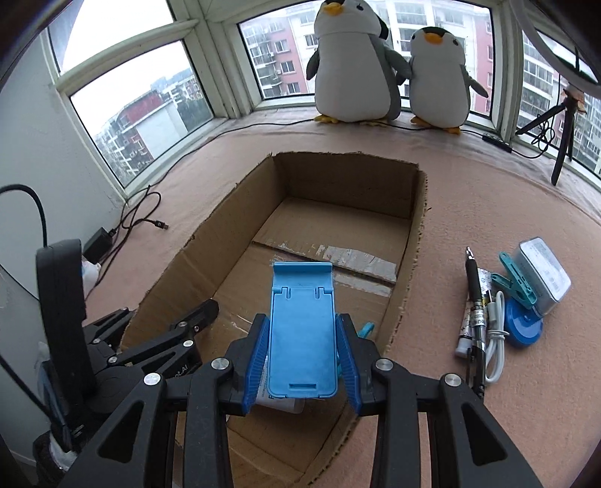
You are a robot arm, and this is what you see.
If I'm looking through this camera, how far away is point (376, 254) (m)? Roughly is fine. Answer in a sentence.
Answer:
The picture puts point (376, 254) at a depth of 0.20 metres.
Is point (367, 385) more than 0.1 metres from where the picture was taken? Answer yes or no.
Answer:
no
Which sits closer to the camera, point (422, 215) or point (260, 85), in this frame? Answer in a sentence.
Answer:
Between point (422, 215) and point (260, 85), the one more in the foreground is point (422, 215).
Checking: how far is point (357, 347) from my camera right now (m)? Roughly is fine. Answer in a sentence.
Answer:
The distance from the camera to point (357, 347) is 0.09 metres.
How far does the camera sit from point (396, 374) (m)? Roughly is fine. Answer in a sentence.
Answer:
Point (396, 374) has a depth from the camera of 0.07 metres.
Can you measure point (396, 374) to point (367, 385) (m)? Roughly is fine. Answer in a sentence.
Answer:
The direct distance between point (396, 374) and point (367, 385) works out to 0.01 metres.
Need depth of point (178, 81) from the camera. Use m. Roughly is fine. Answer in a sentence.
Answer:
Point (178, 81) is at a depth of 0.43 metres.
